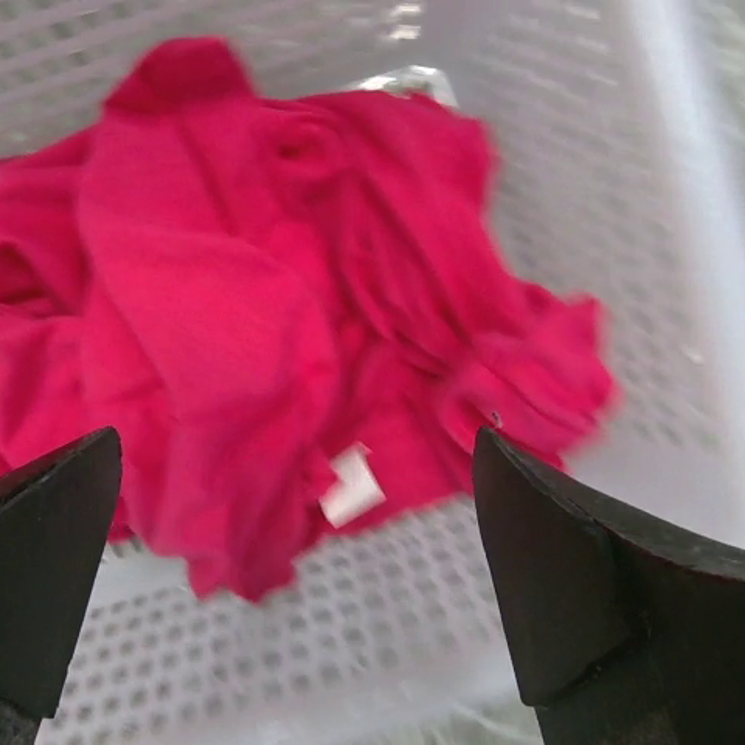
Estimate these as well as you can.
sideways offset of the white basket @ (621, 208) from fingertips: 10.6 cm to the right
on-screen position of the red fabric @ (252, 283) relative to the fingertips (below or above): above
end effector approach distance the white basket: 8.9 cm
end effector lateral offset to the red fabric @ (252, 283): 1.9 cm to the left
